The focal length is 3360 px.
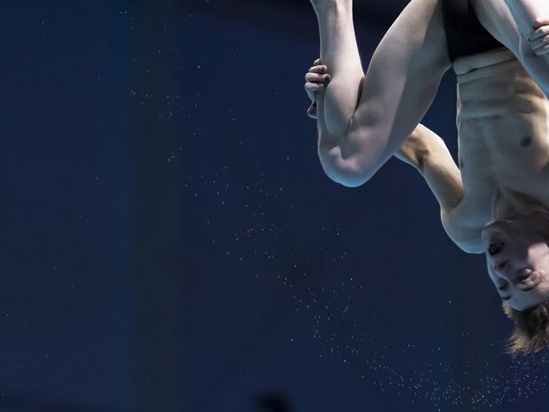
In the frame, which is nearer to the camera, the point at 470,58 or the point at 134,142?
the point at 470,58

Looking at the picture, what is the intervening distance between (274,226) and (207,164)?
42 cm

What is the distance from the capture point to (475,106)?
28.2ft

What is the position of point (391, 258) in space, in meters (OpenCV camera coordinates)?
(0.55, 0.25, 15.79)

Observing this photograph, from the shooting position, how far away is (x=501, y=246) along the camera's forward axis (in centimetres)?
844

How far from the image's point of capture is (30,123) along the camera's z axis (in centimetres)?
1485

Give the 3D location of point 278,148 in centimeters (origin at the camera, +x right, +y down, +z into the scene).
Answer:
(2, -27, 1553)

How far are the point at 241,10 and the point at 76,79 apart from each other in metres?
1.00

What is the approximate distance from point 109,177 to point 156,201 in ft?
0.84

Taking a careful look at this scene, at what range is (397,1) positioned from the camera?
15.7 metres

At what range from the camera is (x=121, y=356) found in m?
14.9

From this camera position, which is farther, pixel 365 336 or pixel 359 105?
pixel 365 336

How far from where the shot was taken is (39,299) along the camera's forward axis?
1463 cm

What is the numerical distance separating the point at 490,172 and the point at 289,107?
712 centimetres

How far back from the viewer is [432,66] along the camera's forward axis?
332 inches

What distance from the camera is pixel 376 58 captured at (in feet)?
27.5

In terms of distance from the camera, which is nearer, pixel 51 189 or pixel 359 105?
pixel 359 105

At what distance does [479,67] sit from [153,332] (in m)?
6.68

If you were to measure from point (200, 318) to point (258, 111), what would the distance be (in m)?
1.01

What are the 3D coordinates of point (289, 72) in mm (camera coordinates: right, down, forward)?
(72, -621, 15675)

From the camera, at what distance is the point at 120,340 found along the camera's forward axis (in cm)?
1488
